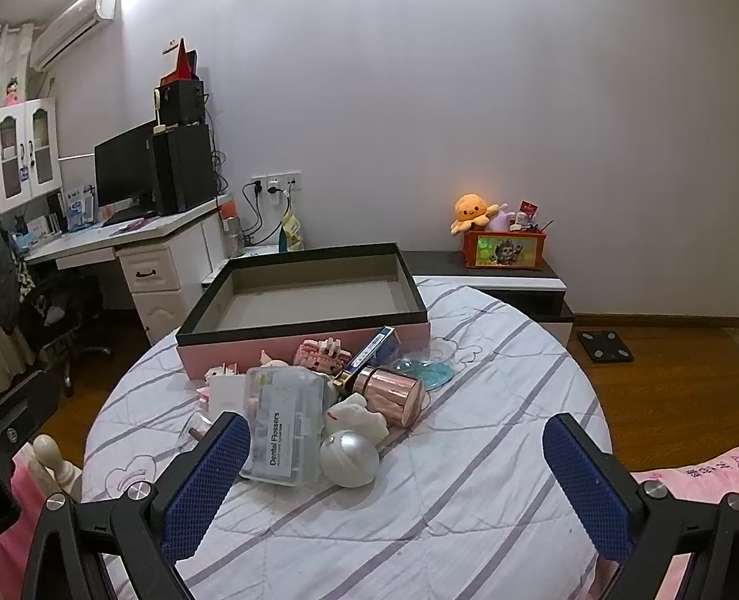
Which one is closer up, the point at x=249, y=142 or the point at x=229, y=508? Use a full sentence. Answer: Looking at the point at x=249, y=142 and the point at x=229, y=508, what sits nearer the lens is the point at x=229, y=508.
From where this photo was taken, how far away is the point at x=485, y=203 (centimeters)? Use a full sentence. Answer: The estimated depth of the point at x=485, y=203 from the camera is 145.0 cm.
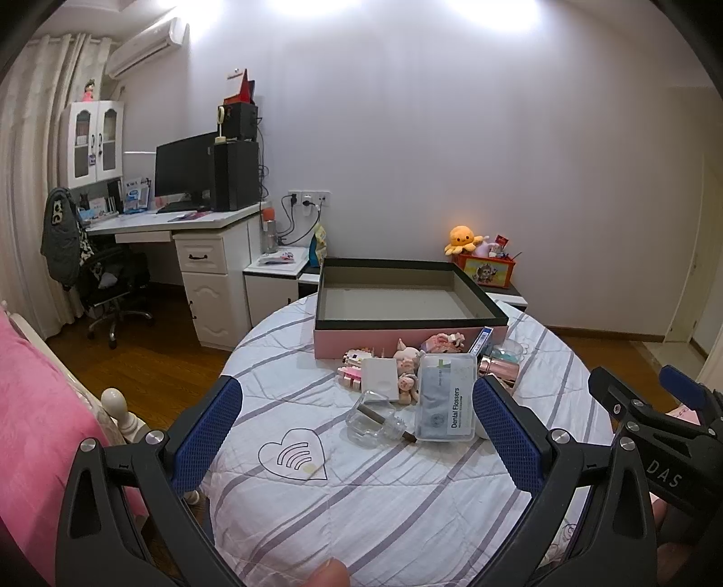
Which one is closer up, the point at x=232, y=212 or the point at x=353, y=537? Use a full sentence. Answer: Looking at the point at x=232, y=212 and the point at x=353, y=537, what sits nearer the lens is the point at x=353, y=537.
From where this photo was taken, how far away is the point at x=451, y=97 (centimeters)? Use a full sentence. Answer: The estimated depth of the point at x=451, y=97 from the camera is 115.7 cm.
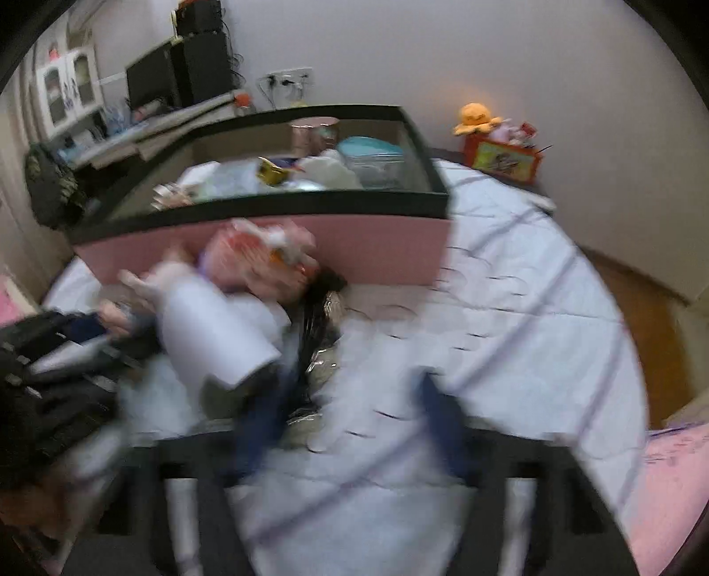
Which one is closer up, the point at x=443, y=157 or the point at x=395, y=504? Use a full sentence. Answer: Looking at the point at x=443, y=157 and the point at x=395, y=504, what sits nearer the lens is the point at x=395, y=504.
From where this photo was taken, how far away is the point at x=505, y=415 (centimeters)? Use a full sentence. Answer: The estimated depth of the point at x=505, y=415 from the camera is 10.3 cm.
